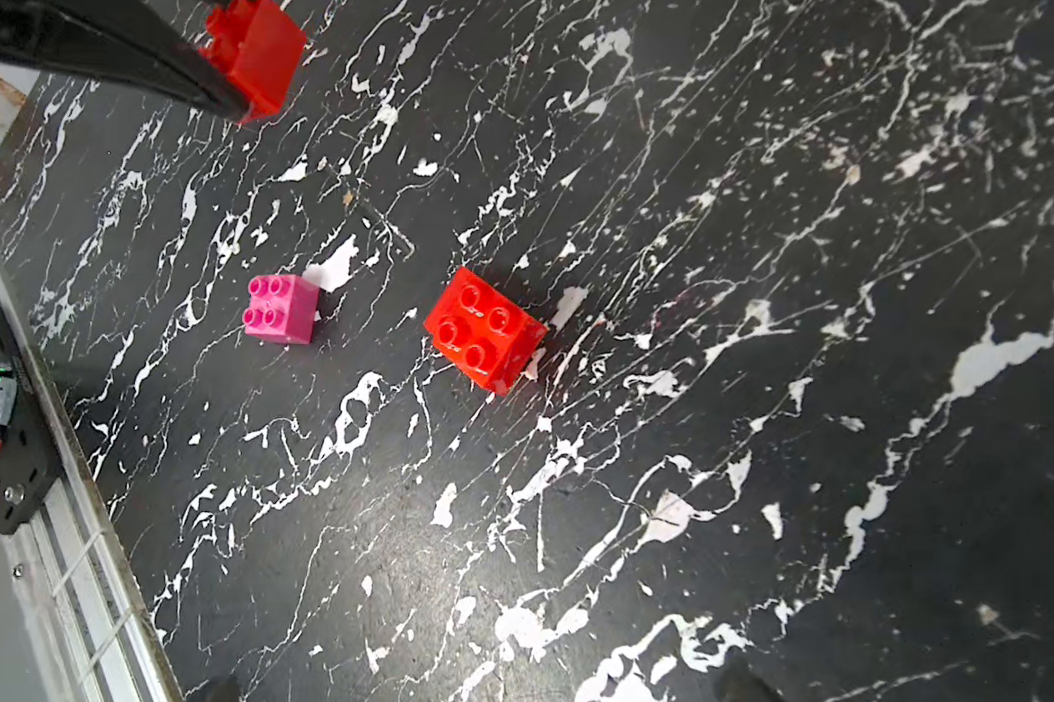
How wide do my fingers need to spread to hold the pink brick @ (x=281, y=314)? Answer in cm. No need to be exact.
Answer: About 4 cm across.
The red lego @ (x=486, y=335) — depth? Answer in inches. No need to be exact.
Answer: Around 9 in.
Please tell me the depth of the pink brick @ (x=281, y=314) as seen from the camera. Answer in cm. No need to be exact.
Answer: About 30 cm.
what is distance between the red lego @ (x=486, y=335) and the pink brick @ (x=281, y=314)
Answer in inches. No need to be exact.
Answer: Looks like 5 in.
